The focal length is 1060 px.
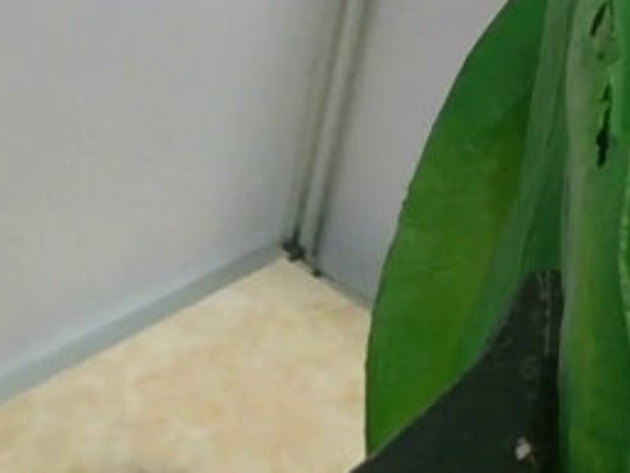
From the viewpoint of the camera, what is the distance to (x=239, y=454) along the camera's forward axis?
797mm

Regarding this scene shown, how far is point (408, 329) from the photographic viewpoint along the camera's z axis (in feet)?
0.63

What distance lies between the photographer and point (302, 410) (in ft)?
2.76

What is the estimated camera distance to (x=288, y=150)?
0.97m

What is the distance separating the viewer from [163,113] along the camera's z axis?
2.716 ft

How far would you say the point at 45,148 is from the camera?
76.3cm

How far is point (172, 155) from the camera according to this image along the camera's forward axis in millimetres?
863

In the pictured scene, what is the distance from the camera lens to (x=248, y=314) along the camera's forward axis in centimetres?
92.5

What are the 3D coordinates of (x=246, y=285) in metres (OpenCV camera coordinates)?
(-0.052, 0.041, 0.957)

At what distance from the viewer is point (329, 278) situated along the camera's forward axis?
3.381 feet

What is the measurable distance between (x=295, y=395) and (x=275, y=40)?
0.923 feet

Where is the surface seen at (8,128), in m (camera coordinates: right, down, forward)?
(-0.184, -0.069, 0.731)

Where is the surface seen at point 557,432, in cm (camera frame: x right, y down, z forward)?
(2.2, 1.8, 9.6)

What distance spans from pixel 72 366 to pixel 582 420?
2.574 feet
